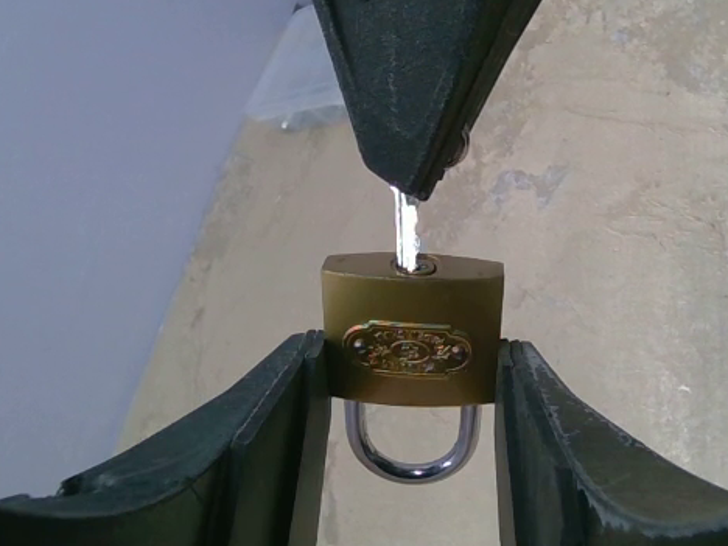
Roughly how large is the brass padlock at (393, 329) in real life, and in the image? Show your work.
Real size ≈ 3.5 cm
Endpoints: (325, 329), (500, 329)
Size in the image = 500 − 325 = 175 px
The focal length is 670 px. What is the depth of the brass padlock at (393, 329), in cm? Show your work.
Distance = focal length × real size / size in the image = 670 × 3.5 / 175 = 13.4 cm
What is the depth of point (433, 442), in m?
0.38
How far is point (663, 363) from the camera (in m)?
0.31
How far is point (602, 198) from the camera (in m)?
0.39
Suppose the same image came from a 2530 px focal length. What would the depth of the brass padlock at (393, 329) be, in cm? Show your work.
Distance = focal length × real size / size in the image = 2530 × 3.5 / 175 = 50.6 cm
